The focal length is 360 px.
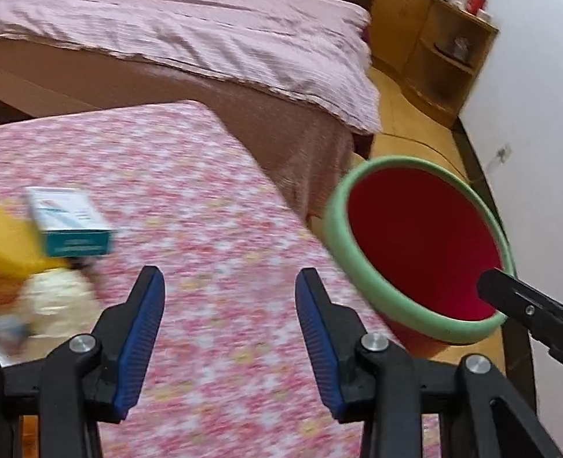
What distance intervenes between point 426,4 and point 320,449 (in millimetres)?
2914

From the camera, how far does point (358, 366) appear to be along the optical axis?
0.079 metres

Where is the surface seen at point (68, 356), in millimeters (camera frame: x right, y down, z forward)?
(-47, 31, 68)

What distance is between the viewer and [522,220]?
4.049 ft

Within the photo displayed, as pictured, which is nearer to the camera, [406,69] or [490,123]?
[490,123]

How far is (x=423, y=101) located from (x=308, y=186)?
189.8 centimetres

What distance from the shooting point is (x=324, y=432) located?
8.18 inches

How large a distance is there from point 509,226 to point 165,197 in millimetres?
1491

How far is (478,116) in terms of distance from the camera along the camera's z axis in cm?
189.4

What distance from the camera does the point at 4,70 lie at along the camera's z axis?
842mm

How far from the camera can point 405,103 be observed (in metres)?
2.348

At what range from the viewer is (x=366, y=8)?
252.2cm

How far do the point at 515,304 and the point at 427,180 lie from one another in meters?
0.315

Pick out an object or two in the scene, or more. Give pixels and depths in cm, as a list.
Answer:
- pink floral table (216, 207): 32.2 cm
- pink cover (152, 21): 82.6 cm

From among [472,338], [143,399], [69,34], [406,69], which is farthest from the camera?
[406,69]

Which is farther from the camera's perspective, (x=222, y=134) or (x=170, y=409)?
(x=222, y=134)

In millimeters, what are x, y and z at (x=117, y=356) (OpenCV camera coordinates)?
(-37, 31, 73)

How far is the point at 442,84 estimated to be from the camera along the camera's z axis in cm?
228.0
